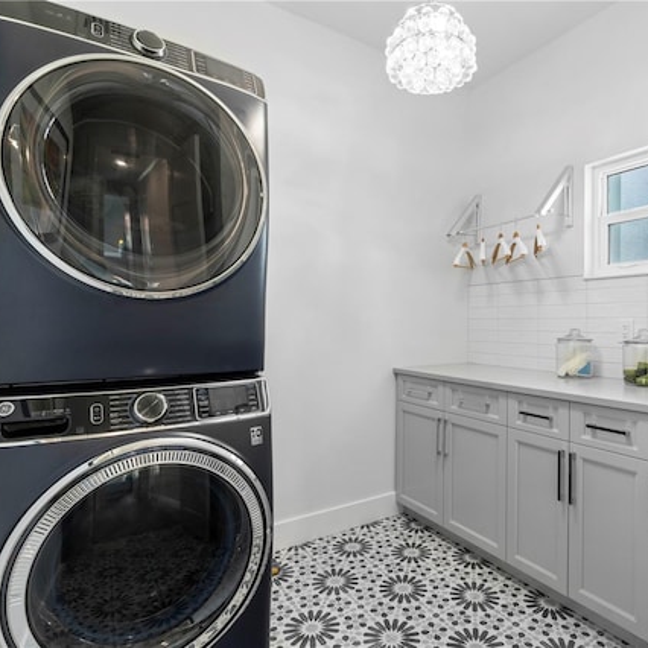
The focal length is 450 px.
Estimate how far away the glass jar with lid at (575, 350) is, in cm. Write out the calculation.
Edge pixels: (575, 328), (575, 377)
Real size ~ 25.6 cm
Size in pixels = 377 - 328 = 49 px
Depth = focal length * real size / size in pixels = 450 * 25.6 / 49 = 235.1 cm
